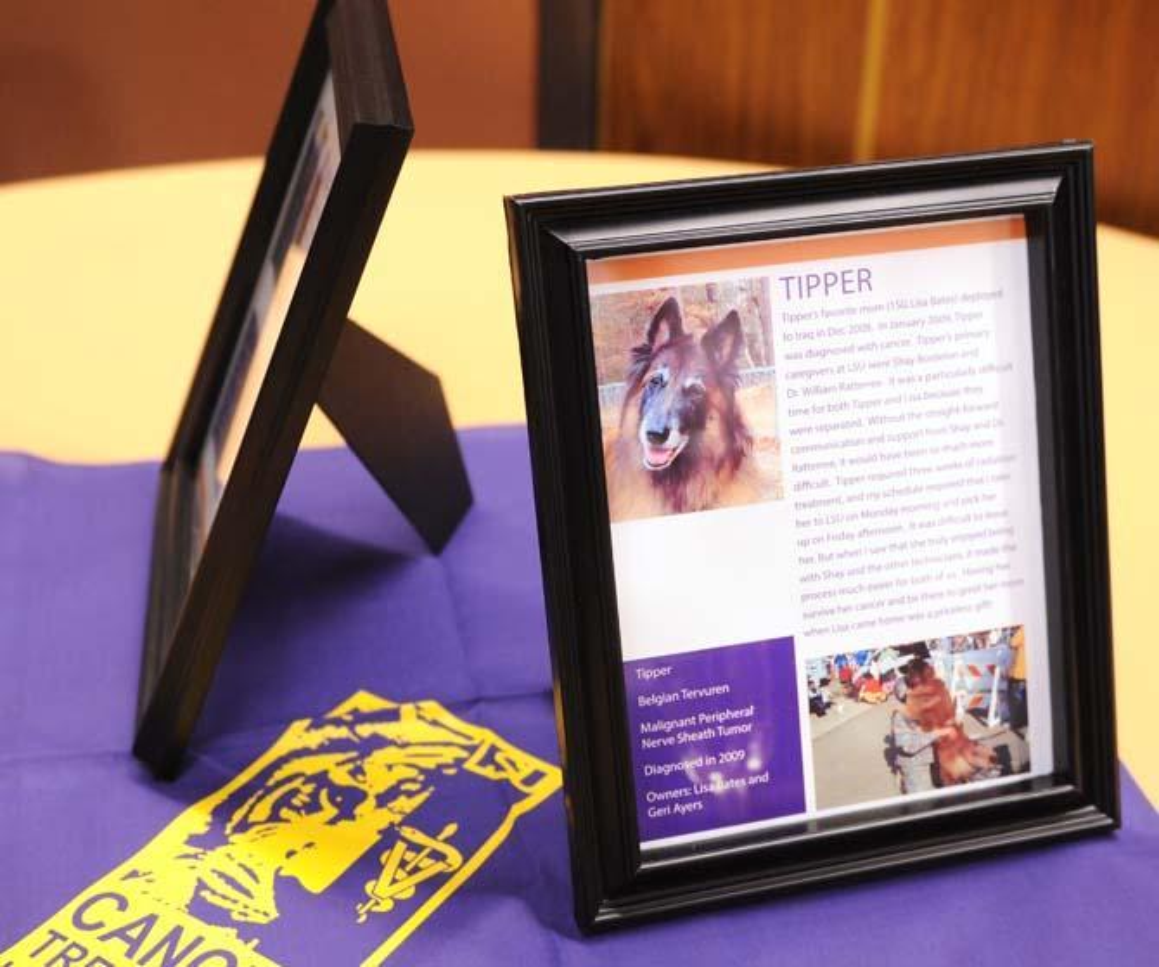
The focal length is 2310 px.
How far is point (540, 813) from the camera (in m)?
1.045
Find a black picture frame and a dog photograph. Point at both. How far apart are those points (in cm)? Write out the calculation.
Black picture frame: pixel (589, 537), depth ~ 94.9 cm
Dog photograph: pixel (687, 398), depth ~ 95.9 cm
Difference across the image ~ 7.0 cm
Depth difference = 95.9 - 94.9 = 1.0 cm
Straight-line distance = sqrt(difference across the image**2 + depth difference**2) = sqrt(7.0**2 + 1.0**2) = 7.1 cm
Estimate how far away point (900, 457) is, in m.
0.983
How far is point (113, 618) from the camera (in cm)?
122.0
